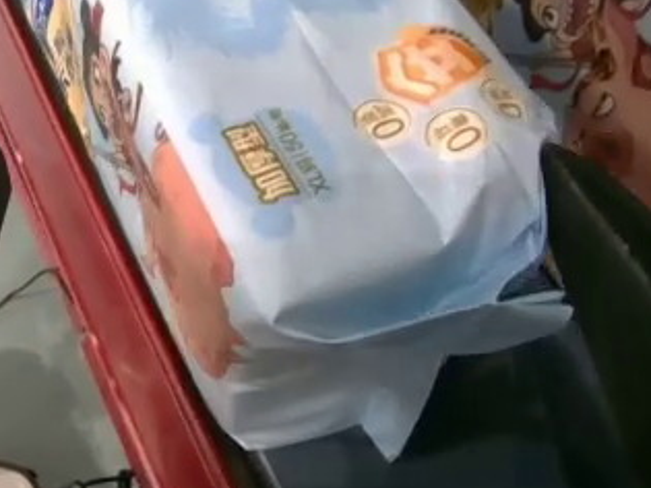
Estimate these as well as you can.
Of the surface at (56, 393) and the surface at (83, 257), the lower depth value goes to the surface at (83, 257).
The surface at (534, 170) has a depth from the camera of 12.6 centimetres.
Looking at the surface at (385, 305) and the surface at (548, 356), the camera sits closer to the surface at (385, 305).
The real-world distance between the surface at (205, 77) and the surface at (534, 170) is approximately 6.3 centimetres.
